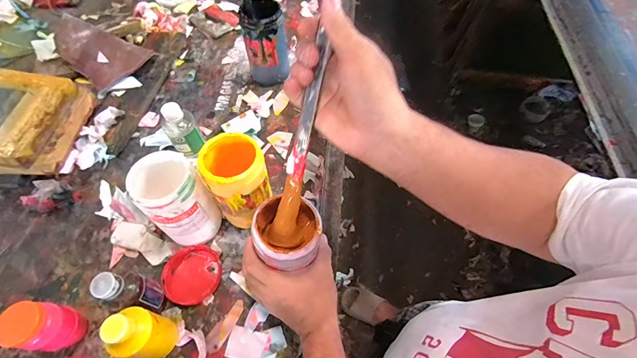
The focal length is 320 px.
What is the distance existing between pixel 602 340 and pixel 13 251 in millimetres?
820

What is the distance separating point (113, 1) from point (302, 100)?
990 millimetres

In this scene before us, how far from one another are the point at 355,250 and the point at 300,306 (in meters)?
1.211

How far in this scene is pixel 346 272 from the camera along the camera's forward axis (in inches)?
60.06

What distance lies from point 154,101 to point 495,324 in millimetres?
770

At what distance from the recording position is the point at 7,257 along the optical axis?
21.77 inches

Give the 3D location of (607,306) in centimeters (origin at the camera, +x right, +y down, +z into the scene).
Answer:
(22.4, 9.9, 24.6)

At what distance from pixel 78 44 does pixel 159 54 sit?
18.3 centimetres

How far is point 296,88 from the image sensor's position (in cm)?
31.3

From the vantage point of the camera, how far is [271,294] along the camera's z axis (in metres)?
0.420

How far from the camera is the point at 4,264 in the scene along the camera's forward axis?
545 mm

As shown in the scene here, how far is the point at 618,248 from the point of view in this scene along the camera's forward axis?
26.6 centimetres

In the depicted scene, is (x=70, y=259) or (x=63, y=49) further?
(x=63, y=49)

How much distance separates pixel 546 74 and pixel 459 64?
59.2 centimetres

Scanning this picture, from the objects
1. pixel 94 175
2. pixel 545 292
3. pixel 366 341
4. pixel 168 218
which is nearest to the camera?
pixel 545 292

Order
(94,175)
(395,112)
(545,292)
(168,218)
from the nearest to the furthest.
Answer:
(395,112) < (545,292) < (168,218) < (94,175)

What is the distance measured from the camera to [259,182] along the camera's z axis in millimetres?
490

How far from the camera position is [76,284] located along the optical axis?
532mm

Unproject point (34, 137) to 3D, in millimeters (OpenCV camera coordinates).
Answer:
(-527, -76, 584)

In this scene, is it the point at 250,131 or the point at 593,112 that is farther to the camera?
the point at 593,112

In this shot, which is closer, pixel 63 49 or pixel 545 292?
pixel 545 292

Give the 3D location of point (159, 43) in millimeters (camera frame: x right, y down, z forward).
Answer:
(-410, -351, 814)

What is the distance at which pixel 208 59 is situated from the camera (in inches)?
32.52
